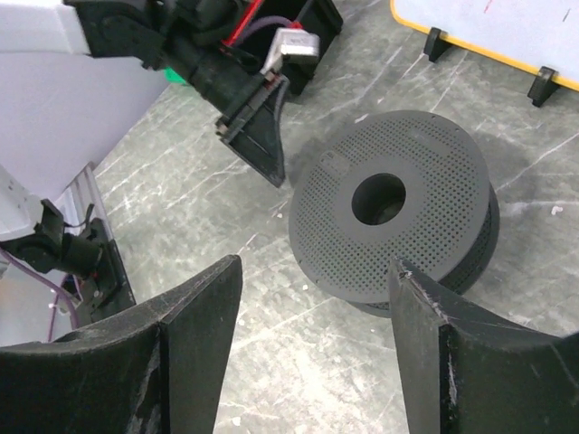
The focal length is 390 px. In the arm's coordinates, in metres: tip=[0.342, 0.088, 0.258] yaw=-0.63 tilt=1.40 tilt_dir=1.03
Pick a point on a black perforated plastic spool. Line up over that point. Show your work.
Black perforated plastic spool: pixel (409, 145)
Spot straight below the gripper: (460, 360)
Gap right in the image ≈ -0.003 m
Gap up in the image ≈ 0.188 m
Image right, in the arm's axes = (cos(yaw), sin(yaw)) = (cos(-0.63), sin(-0.63)) = (0.808, -0.589)
Image up, in the arm's axes = (-sin(yaw), cos(yaw)) = (0.589, 0.808)
Move = gap right × image right + gap up × image up = -0.003 × (0.808, -0.589) + 0.188 × (0.589, 0.808) = (0.108, 0.154) m
Target = tip + move = (0.342, 0.088) + (0.108, 0.154) = (0.450, 0.242) m
Distance to move = √(0.108² + 0.154²) = 0.188 m
Lined up before the move (within 0.02 m)? 0.188 ≥ 0.02, so no
